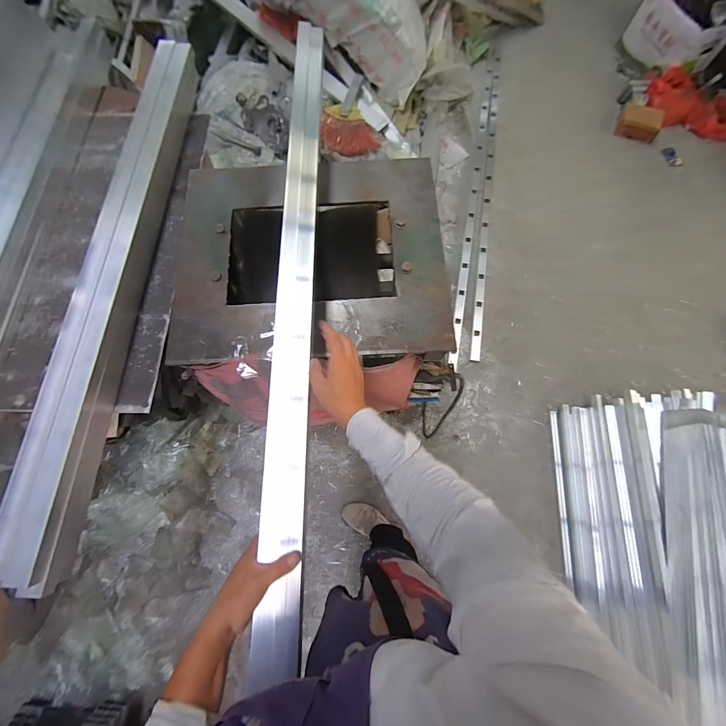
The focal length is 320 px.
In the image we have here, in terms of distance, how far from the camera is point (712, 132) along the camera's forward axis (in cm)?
159.5

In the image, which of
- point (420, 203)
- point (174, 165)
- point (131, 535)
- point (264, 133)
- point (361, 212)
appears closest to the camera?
point (361, 212)

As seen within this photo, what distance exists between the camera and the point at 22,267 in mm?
827

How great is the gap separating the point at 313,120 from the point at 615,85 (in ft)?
6.59

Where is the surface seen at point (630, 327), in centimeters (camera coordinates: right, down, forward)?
(113.3, -15.2, 137.2)

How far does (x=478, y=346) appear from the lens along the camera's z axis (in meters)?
1.35

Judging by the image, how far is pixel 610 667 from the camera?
17.7cm

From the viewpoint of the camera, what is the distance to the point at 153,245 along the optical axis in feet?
2.83

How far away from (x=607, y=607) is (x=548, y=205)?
1614 millimetres

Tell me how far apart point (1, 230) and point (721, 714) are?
2192 millimetres

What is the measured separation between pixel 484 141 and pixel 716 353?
138.5 centimetres

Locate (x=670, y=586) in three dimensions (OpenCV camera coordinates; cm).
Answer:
(91.4, 66.4, 96.5)

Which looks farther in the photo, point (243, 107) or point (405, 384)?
point (243, 107)

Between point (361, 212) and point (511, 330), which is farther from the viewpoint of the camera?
point (511, 330)

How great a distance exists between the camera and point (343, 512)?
1205 millimetres

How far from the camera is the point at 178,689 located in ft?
1.14

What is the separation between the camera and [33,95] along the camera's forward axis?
2.898 feet

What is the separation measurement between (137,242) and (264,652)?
89.2cm

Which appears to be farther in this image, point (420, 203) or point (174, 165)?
point (174, 165)

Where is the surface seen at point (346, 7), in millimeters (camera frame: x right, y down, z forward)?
(-64, -1382, 1260)

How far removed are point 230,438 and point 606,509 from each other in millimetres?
1370

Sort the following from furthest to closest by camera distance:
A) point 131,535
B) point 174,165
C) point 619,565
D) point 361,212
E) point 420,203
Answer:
1. point 131,535
2. point 619,565
3. point 174,165
4. point 420,203
5. point 361,212

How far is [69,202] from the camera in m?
0.90
